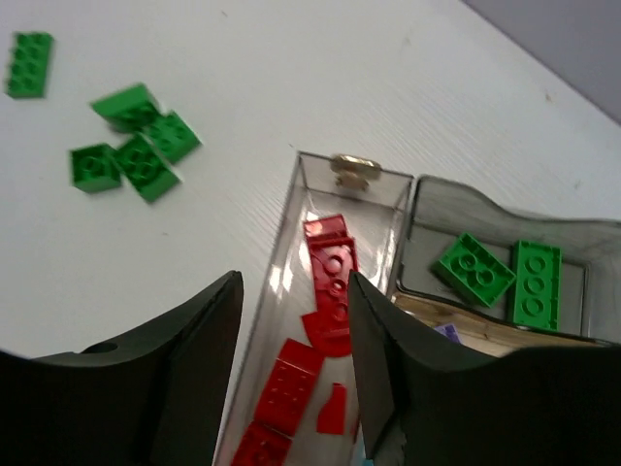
Where does the small green brick at column 29, row 65 sit laterally compared with the fingertips in millimetres?

left: 255 millimetres

What advance is still needed to bring the fingertips level with the small green brick at column 29, row 65 in millimetres?

259 millimetres

Along the approach direction, how far must the gripper still advance to reach the tray at column 322, row 191 in millimetres?

148 millimetres

Relative to the hand, does the tray at column 322, row 191 fall on the left or right?

right

